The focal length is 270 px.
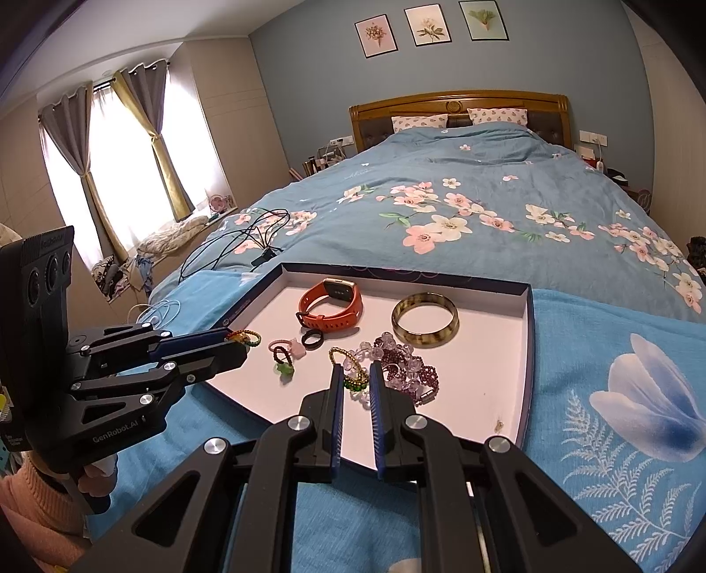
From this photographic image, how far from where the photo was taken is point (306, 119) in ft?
7.295

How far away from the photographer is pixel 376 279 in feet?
0.954

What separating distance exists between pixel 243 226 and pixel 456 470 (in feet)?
3.567

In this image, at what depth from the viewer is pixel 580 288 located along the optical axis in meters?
0.317

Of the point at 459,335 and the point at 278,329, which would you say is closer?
the point at 459,335

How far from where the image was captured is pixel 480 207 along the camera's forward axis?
0.629m

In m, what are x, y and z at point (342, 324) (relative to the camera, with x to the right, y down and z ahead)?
(-0.012, 0.018, 0.259)

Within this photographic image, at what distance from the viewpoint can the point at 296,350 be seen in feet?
0.826

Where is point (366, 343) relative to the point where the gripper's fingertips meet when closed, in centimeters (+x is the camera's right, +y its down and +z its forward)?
(0.9, -0.4, 10.3)

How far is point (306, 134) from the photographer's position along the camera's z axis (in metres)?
2.351

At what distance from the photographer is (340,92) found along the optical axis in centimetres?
189.3

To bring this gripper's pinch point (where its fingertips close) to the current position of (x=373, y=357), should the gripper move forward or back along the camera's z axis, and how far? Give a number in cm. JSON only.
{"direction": "forward", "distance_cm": 9.5}

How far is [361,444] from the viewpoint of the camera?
0.170 meters

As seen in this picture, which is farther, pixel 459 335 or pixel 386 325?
pixel 386 325

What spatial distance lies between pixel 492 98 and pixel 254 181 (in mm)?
2258

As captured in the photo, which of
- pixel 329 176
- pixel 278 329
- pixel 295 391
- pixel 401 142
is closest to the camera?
pixel 295 391

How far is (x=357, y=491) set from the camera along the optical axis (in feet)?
0.470

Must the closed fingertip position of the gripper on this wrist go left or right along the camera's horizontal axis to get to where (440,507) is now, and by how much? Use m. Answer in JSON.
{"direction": "right", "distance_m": 0.018}

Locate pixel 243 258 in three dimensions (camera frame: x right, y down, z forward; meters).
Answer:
(-0.330, -0.139, 0.756)

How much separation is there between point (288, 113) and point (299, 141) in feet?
1.154

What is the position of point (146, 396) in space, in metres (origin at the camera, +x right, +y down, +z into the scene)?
(-0.097, 0.042, 0.093)

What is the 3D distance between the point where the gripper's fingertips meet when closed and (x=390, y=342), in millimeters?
92

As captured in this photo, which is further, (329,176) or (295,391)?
(329,176)

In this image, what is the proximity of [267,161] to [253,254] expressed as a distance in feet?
7.303

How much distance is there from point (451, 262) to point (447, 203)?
282mm

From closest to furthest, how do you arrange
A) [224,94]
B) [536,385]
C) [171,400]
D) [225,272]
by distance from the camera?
[171,400]
[536,385]
[225,272]
[224,94]
